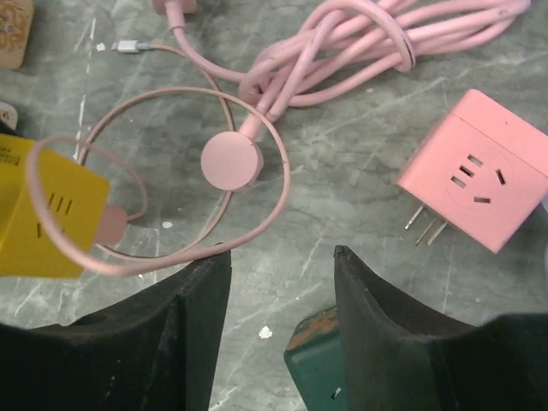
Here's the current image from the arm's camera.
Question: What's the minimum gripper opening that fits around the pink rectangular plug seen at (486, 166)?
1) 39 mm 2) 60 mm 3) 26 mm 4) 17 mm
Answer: 2) 60 mm

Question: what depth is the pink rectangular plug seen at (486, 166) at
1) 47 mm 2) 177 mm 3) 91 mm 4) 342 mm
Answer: 2) 177 mm

